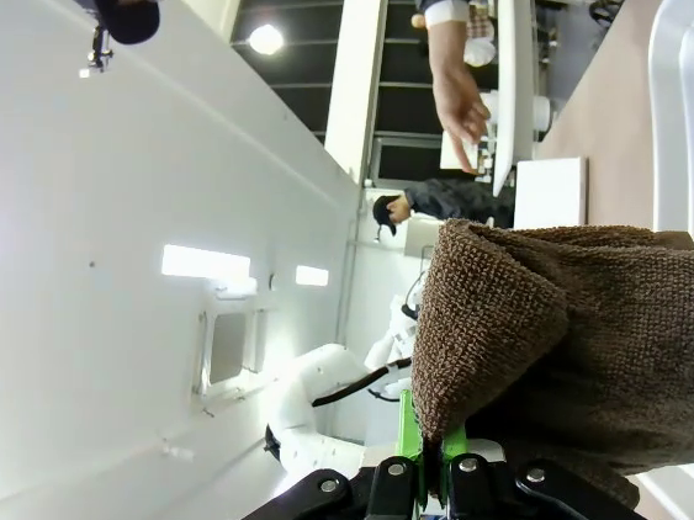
| depth at the spot at pixel column 397, row 107 (feet) | 20 |
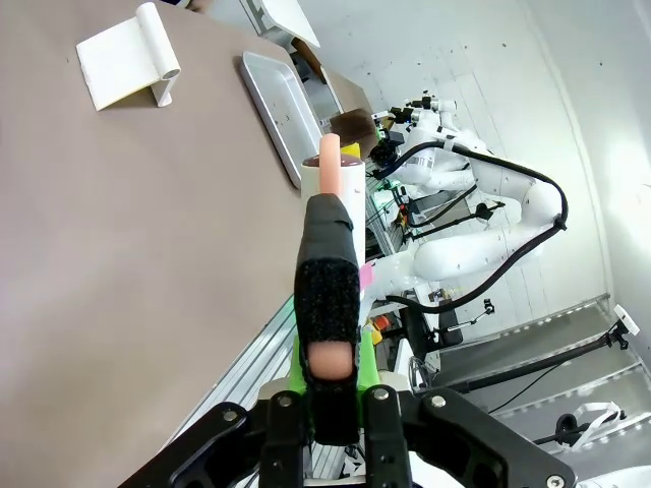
| depth at the table at column 123, row 223 (feet) | 1 |
